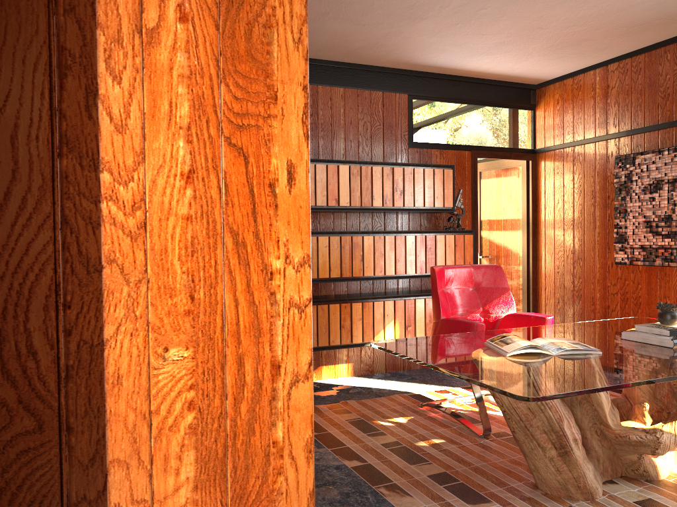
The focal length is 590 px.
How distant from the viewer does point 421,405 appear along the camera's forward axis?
3.91m

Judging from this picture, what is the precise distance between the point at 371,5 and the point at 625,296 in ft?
9.89

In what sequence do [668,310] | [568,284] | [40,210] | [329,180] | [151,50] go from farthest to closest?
1. [568,284]
2. [329,180]
3. [668,310]
4. [151,50]
5. [40,210]

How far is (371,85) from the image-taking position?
4.88 m

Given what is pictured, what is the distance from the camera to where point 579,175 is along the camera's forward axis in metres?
5.11

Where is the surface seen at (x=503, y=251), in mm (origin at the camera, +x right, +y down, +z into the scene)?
(1659, -17, 5896)

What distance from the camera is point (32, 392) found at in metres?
0.84

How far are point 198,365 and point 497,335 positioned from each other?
93.4 inches

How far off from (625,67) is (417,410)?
3161 mm

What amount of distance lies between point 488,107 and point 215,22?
4819mm

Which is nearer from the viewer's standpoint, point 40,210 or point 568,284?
point 40,210

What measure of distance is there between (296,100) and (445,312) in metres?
2.91

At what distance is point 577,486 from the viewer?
2.51 metres

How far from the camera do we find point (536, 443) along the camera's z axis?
97.7 inches

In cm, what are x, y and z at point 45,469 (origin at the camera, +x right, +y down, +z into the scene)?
(-42, 31, 85)

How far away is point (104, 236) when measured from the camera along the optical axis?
877 mm

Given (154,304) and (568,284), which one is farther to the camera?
(568,284)

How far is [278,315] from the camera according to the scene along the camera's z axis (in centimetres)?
99

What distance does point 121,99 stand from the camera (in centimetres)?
88

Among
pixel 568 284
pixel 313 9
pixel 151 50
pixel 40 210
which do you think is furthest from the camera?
pixel 568 284

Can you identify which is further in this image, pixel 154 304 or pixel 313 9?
pixel 313 9

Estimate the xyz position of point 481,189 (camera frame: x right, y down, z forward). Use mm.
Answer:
(1493, -672, 6117)

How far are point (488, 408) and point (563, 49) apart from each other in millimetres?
2775
